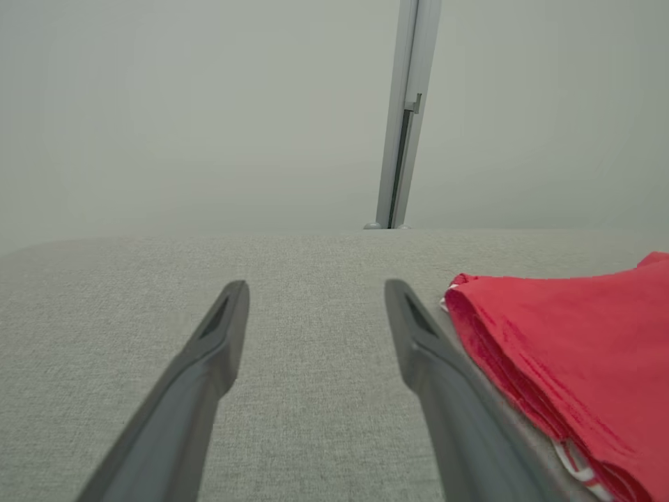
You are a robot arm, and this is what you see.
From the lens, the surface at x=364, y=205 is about 747 mm away.
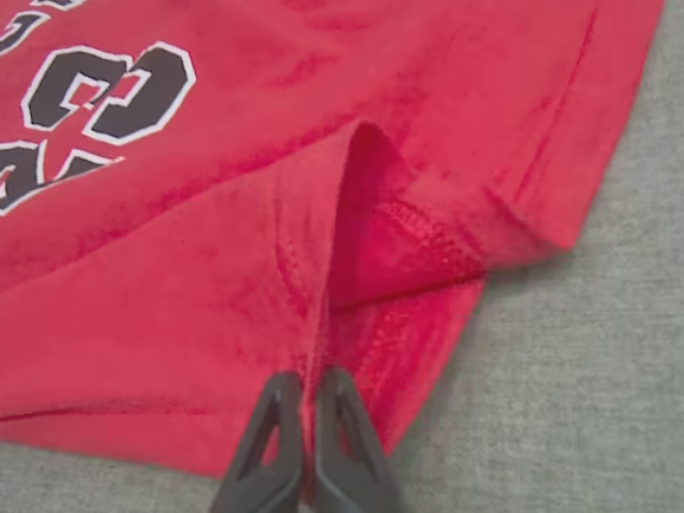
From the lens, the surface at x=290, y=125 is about 155 mm away.
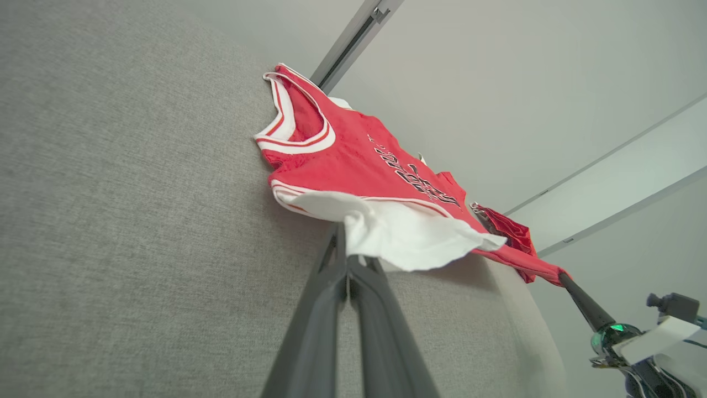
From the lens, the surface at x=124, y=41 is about 204 mm away.
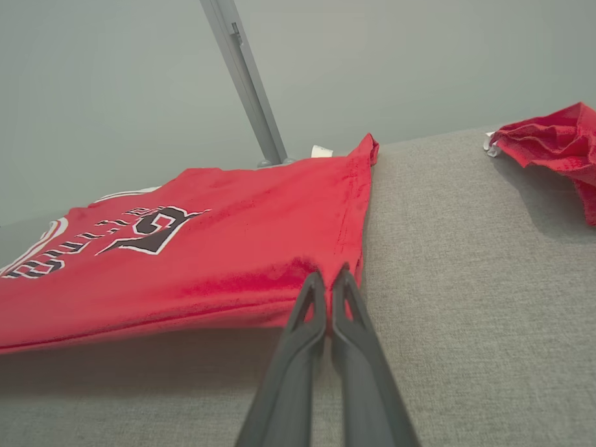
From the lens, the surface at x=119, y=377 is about 205 mm away.
